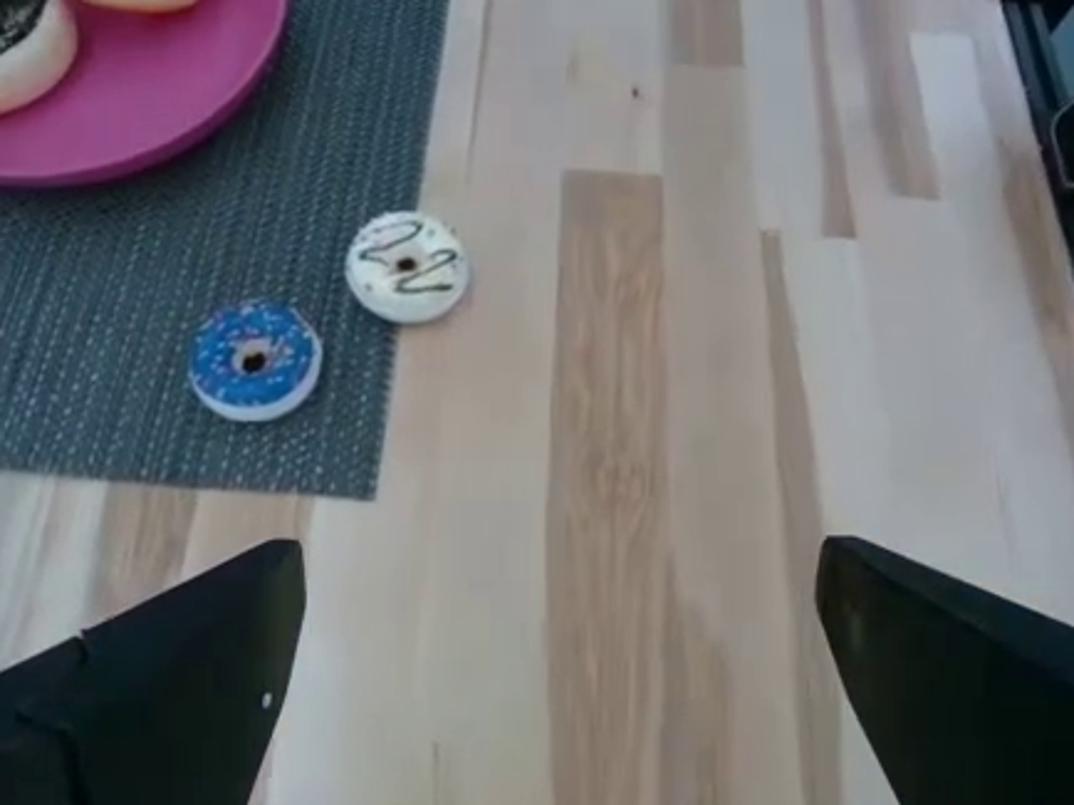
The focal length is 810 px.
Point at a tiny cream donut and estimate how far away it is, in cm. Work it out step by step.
Pixel: (404, 256)
Edges: (347, 268), (468, 268)
Size in the image = 468 - 347 = 121 px
Real size ≈ 4.9 cm
Depth = focal length × real size / size in the image = 810 × 4.9 / 121 = 32.8 cm
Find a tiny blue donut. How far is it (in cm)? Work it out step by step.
Pixel: (256, 345)
Edges: (191, 360), (320, 360)
Size in the image = 320 - 191 = 129 px
Real size ≈ 4.8 cm
Depth = focal length × real size / size in the image = 810 × 4.8 / 129 = 30.1 cm
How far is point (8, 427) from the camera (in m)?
0.305
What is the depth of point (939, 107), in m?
0.393
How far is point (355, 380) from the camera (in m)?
0.319
